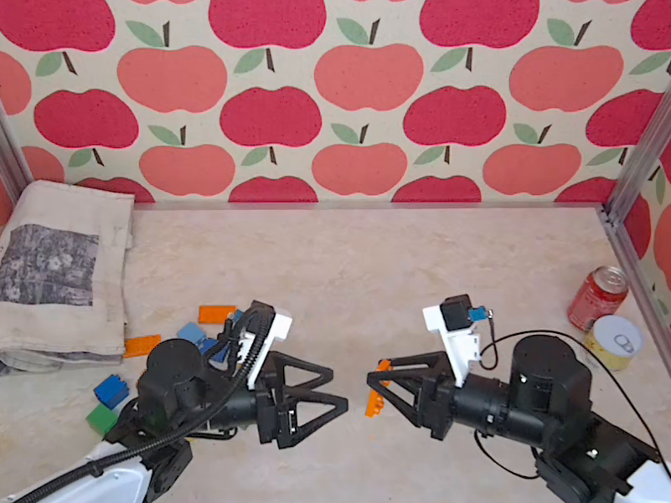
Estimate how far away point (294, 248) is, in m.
1.180
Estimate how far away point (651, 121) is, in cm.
111.2
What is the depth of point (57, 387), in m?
0.985
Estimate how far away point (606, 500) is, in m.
0.550
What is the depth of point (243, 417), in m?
0.687
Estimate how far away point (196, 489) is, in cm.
88.7
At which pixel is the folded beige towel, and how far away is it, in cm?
(54, 297), 102.1 cm
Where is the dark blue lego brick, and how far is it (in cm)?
(110, 392), 95.2 cm
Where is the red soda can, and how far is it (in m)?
(602, 293), 0.971 m
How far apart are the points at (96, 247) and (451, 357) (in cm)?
72.0
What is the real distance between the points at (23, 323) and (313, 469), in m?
0.516
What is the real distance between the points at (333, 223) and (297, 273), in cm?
14.5
